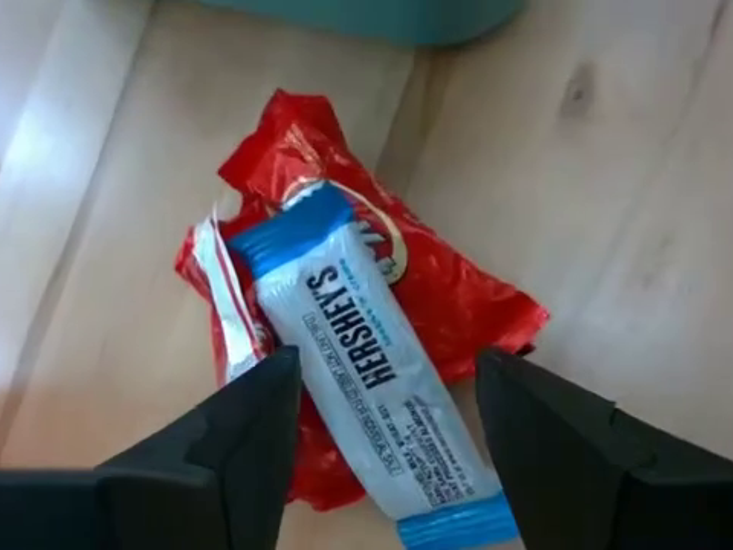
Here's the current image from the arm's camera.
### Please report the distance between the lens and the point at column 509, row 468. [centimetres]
about 9.0 centimetres

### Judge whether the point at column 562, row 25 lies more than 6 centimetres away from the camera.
yep

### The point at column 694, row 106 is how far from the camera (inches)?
about 5.3 inches

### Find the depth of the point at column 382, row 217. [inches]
about 4.7 inches

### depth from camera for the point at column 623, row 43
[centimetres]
about 13.9 centimetres

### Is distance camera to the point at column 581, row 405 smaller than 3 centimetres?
nope

